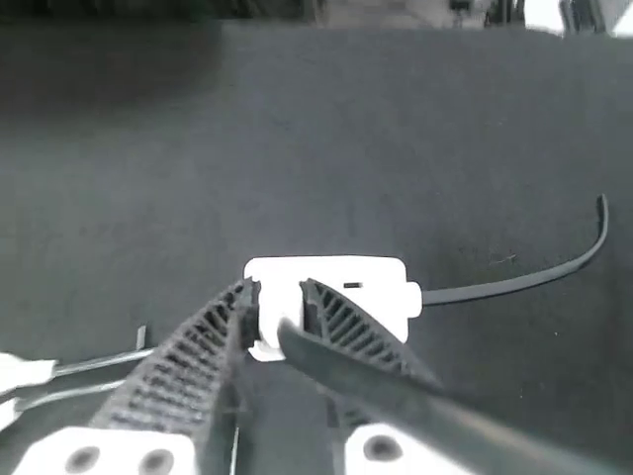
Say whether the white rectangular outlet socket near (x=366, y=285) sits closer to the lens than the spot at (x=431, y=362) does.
Yes
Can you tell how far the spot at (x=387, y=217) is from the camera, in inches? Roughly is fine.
10 in or so.
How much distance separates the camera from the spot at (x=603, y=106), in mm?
Maybe 269 mm.
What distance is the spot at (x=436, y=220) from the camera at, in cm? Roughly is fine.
25 cm from the camera.
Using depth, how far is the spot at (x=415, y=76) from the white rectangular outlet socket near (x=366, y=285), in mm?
Best guess: 199 mm.
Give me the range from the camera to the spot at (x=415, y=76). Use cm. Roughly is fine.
The spot at (x=415, y=76) sits about 29 cm away.
